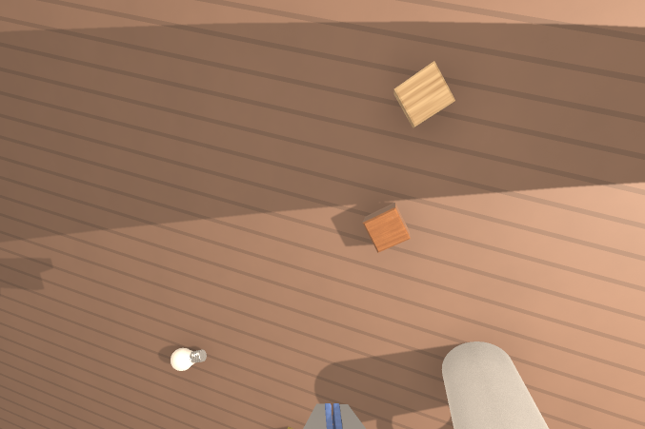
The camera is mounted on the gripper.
> Determine the axial distance between the fingertips and the block at (424, 94).
18.6 cm
> How much should the hand move in the plane normal to the approach direction to point right at the cube at (386, 227)?
right 5.9 cm / up 1.6 cm
> quick check: point (513, 253) left or right of the tool tip
right
> For alignment with the block at (424, 94), how should the TCP move across and up or down in its own frame?
right 7.8 cm / up 11.8 cm
> In the picture from the camera on the wrist, what's the up/down difference between point (204, 208) and the gripper's direction line?
up 1.7 cm
> How far am I from the mug at (495, 411), measured at the fingertips?
19.1 cm
> Compute the lateral displacement of the bulb at (186, 358) from the center of the fingertips.
left 14.7 cm
> Point (416, 267) closer than 39 cm to the fingertips? Return a boolean.
true
